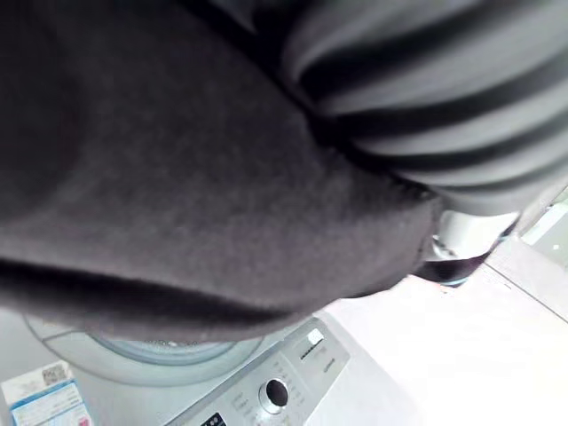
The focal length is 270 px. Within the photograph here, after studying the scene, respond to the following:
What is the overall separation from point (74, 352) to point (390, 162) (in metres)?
0.402

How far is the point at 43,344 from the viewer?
29.8 cm

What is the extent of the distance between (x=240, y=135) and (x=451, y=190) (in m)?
0.055

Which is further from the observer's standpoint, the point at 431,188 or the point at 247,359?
the point at 247,359

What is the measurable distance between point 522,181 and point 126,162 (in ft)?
0.289

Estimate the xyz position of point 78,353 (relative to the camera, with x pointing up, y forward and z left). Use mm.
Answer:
(-154, 310, 247)

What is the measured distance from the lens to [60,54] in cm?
3.6

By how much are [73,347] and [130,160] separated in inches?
14.96

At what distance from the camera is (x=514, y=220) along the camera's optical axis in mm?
83

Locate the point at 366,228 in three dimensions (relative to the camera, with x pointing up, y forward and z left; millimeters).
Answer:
(-2, 68, -19)

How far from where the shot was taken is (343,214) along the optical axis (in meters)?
0.065

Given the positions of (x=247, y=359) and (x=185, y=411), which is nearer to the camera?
(x=185, y=411)

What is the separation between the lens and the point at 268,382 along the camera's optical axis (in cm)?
39.6

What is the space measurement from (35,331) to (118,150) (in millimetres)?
394

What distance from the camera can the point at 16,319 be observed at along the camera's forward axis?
0.997 feet

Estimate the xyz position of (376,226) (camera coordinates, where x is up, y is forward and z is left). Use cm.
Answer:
(-0.1, 6.9, -2.2)

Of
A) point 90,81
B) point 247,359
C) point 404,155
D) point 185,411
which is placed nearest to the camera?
point 90,81

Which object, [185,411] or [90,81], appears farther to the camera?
[185,411]

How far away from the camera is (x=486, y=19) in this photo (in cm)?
3.8

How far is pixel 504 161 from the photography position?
0.060 meters

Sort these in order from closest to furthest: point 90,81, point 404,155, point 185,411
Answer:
1. point 90,81
2. point 404,155
3. point 185,411

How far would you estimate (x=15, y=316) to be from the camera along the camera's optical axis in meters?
0.305
